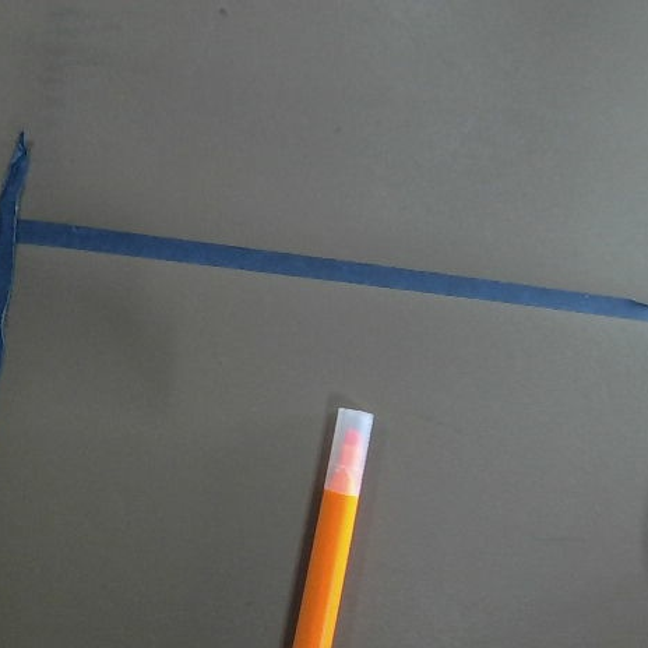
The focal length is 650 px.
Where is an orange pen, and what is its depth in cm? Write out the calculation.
Pixel: (323, 587)
Edges: (314, 538), (349, 545)
Apparent span = √((349 - 314)² + (545 - 538)²) = 36 px
Physical span ≈ 1.5 cm
Depth = focal length × physical span / apparent span = 650 × 1.5 / 36 = 27.1 cm
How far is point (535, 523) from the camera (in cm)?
30.3
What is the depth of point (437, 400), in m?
0.297
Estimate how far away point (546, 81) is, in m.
0.323
